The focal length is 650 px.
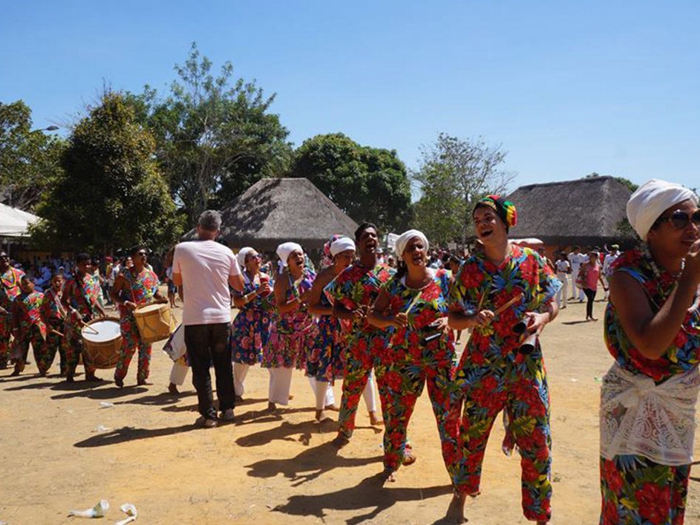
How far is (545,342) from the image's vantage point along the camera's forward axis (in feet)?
45.7

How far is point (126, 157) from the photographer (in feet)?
77.0

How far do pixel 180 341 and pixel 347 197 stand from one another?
3819cm

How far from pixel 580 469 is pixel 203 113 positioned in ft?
94.2

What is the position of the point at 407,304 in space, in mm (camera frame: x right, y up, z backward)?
(458, -329, -5155)

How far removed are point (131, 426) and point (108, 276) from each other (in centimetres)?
1560

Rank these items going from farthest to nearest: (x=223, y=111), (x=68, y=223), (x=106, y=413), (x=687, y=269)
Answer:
(x=223, y=111), (x=68, y=223), (x=106, y=413), (x=687, y=269)

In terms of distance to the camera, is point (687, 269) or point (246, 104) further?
point (246, 104)

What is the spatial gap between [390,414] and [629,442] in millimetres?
2568

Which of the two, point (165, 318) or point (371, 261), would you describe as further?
point (165, 318)

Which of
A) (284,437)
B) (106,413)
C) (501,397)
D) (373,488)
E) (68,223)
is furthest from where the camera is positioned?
(68,223)

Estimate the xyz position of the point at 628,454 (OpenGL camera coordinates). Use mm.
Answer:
(1178, -814, -2740)

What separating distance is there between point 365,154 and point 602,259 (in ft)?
73.8

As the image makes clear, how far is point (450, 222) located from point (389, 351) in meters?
35.0

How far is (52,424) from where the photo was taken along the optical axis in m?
7.58

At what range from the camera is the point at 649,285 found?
8.91 feet

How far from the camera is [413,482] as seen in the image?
5.29m

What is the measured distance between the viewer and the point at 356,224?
133 ft

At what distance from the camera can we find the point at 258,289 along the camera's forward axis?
7954 millimetres

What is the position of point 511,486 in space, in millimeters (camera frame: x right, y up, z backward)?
(1286, -1783, -5179)

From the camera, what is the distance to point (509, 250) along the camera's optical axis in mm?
4254

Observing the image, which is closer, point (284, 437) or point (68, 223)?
point (284, 437)

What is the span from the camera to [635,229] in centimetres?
288
